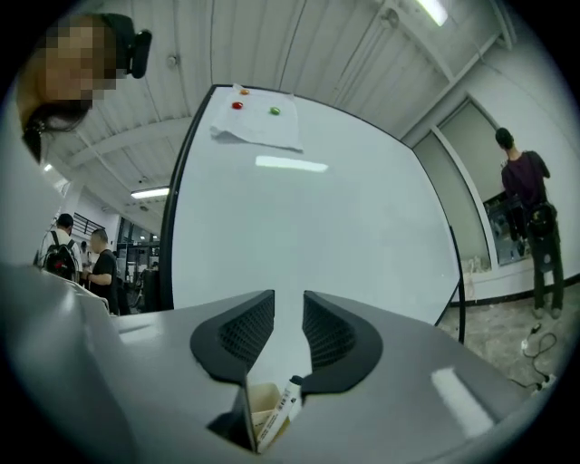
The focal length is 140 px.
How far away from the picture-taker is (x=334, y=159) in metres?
0.29

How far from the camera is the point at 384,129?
1.56m

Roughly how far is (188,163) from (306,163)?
218mm

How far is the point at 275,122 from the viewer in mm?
275

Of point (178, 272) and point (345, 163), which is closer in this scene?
point (178, 272)

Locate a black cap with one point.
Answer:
(296, 381)

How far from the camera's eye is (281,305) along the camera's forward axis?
6.60 inches

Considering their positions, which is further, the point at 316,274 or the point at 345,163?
the point at 345,163

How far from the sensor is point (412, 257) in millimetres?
291

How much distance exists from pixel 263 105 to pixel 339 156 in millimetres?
246

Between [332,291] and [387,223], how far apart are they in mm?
223

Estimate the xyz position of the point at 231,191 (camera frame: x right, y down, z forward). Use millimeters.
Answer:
(-88, -56, 193)

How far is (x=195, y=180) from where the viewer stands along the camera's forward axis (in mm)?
180

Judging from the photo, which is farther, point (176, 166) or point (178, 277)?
point (176, 166)

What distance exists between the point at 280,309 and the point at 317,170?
25.5cm

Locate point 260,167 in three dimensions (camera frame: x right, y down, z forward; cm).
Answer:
(-5.1, -10.7, 22.2)

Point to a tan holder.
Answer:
(261, 413)

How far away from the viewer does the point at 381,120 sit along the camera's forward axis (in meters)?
1.42

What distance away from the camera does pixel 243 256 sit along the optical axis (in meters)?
0.17
